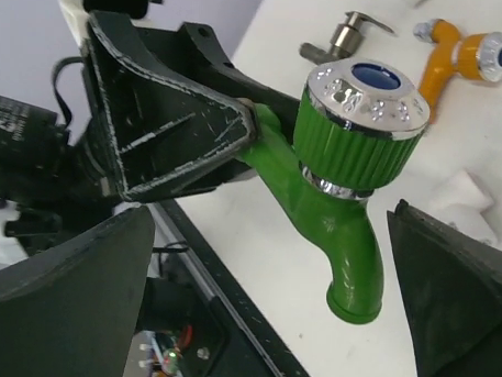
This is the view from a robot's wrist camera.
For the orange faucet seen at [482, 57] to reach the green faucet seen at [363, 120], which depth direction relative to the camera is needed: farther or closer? closer
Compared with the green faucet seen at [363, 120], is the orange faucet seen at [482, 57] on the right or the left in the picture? right
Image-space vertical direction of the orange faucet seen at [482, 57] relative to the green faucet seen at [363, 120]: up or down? up
